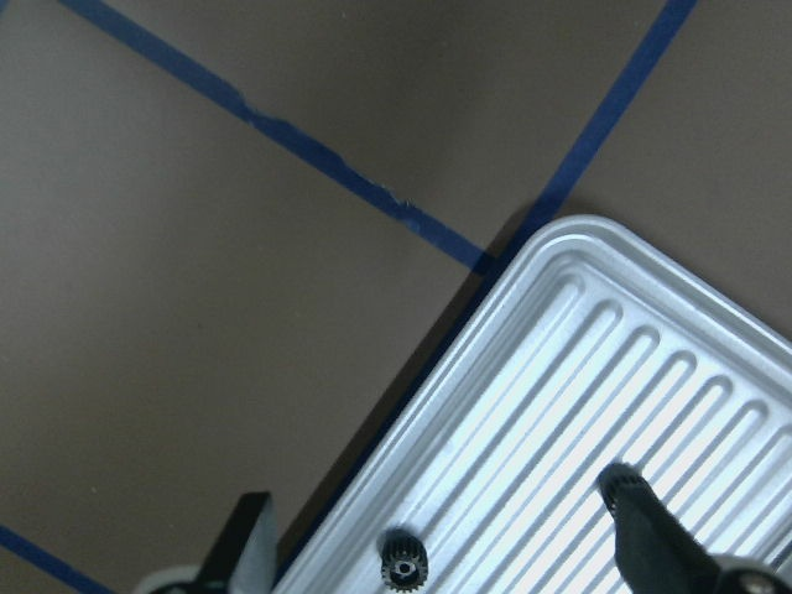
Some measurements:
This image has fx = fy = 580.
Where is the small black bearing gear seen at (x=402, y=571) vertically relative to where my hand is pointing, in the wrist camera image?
8.1 centimeters down

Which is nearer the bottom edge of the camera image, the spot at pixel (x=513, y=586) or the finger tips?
the spot at pixel (x=513, y=586)

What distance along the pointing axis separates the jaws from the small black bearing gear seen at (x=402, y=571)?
9.8 centimeters

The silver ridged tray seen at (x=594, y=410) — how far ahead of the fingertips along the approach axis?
9.8 centimeters

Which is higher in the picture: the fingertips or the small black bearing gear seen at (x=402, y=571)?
the fingertips

